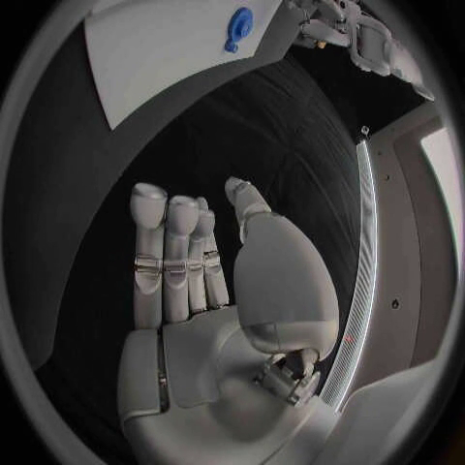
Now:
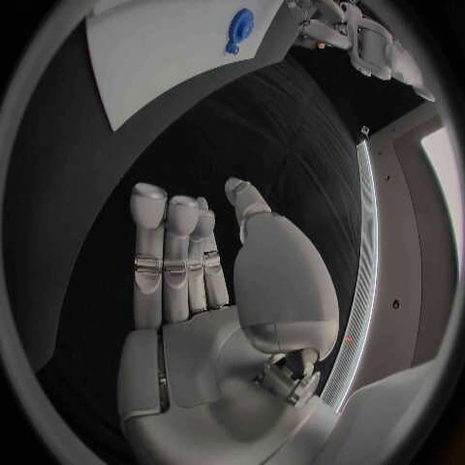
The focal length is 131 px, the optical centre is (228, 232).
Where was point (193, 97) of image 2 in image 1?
[192, 95]
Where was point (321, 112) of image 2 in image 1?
[321, 112]
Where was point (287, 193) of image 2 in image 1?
[287, 193]
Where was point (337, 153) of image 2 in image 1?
[337, 153]
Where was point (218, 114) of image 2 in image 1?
[218, 114]
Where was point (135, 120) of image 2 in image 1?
[133, 119]
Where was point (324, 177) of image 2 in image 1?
[323, 177]
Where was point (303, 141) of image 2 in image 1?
[303, 141]
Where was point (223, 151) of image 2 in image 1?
[222, 151]
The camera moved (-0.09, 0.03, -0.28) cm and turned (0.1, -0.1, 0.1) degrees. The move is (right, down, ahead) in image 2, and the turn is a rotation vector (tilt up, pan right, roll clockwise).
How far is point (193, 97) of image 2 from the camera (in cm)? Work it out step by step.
Same point in image 1: (192, 95)
Lens distortion: too large to triangulate
Depth ≈ 20.4 cm
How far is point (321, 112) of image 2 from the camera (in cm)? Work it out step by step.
Same point in image 1: (321, 112)
Lens distortion: too large to triangulate
Depth ≈ 135.0 cm
